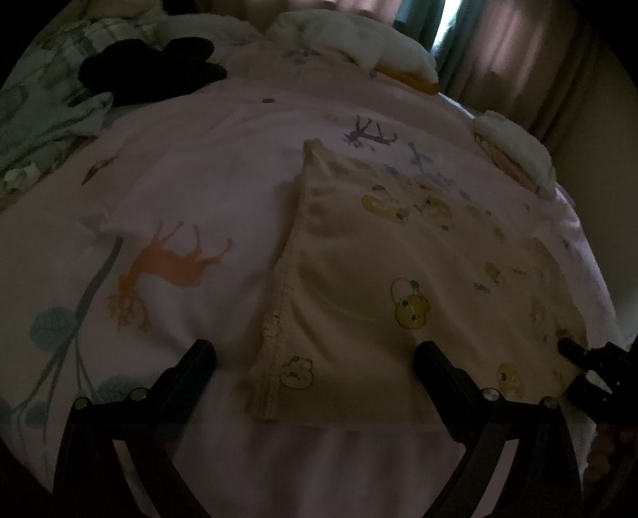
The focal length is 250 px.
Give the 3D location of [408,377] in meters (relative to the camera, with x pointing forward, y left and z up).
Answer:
(0.101, -0.042, -0.049)

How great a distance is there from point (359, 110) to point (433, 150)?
6.63 inches

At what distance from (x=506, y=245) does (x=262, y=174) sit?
25.3 centimetres

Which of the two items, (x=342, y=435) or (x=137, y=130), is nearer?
(x=342, y=435)

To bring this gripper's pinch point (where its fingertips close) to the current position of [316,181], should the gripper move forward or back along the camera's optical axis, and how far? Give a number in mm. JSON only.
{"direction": "forward", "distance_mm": 29}

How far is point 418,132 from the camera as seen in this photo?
41.8 cm

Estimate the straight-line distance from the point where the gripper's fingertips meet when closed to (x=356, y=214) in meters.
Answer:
0.07

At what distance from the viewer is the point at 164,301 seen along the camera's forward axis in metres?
0.11

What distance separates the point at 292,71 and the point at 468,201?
1.642ft

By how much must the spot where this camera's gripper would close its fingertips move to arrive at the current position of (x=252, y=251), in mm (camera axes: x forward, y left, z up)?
(11, 38, 47)

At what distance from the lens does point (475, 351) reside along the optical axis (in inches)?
4.33

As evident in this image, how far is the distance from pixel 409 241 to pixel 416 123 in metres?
0.48

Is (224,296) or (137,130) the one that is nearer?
(224,296)

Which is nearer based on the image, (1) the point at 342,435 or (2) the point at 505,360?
(1) the point at 342,435

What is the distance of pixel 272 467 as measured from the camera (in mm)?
77

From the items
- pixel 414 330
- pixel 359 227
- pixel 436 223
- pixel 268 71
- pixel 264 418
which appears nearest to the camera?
pixel 264 418

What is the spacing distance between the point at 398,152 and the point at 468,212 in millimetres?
150

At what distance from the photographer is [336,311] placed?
0.11m

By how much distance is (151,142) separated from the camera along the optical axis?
0.627 feet

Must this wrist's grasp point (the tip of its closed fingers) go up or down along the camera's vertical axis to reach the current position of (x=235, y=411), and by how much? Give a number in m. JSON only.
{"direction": "down", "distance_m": 0.024}

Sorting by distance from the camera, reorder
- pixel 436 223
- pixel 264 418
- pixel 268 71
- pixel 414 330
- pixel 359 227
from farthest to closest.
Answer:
pixel 268 71
pixel 436 223
pixel 359 227
pixel 414 330
pixel 264 418

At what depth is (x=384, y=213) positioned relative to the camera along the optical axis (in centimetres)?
14.5

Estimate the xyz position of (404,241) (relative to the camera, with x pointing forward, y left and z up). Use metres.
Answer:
(0.134, -0.050, 0.018)

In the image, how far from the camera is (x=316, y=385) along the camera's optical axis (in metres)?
0.09

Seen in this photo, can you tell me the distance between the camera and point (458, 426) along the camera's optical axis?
0.207 ft

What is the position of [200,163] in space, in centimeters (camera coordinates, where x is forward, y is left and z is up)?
(18.2, 10.2, 9.4)
